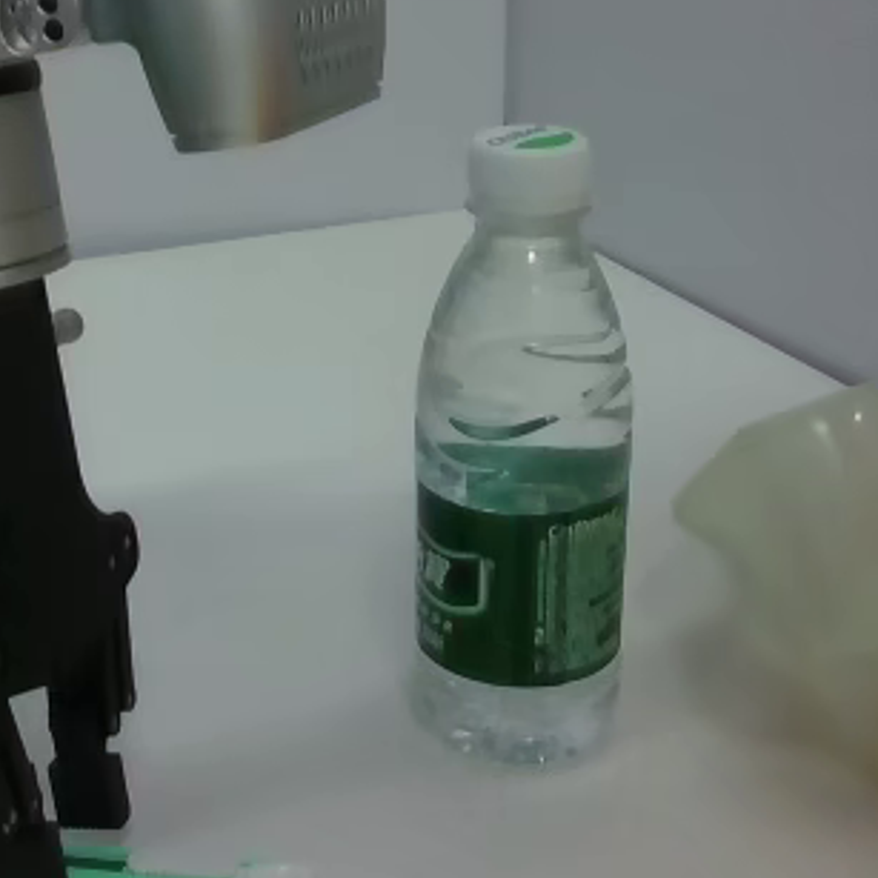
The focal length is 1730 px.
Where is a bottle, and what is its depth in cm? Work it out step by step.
Pixel: (521, 378)
Endpoints: (519, 762), (526, 127)
Span in the image = √((526 - 519)² + (762 - 127)²) = 635 px
True span ≈ 18.1 cm
Depth = focal length × true span / span in the image = 1730 × 18.1 / 635 = 49.3 cm
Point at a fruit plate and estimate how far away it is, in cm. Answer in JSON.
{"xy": [839, 507], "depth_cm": 57.8}
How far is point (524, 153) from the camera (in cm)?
44.4
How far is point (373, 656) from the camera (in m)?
0.560
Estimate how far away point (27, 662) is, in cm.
39.6
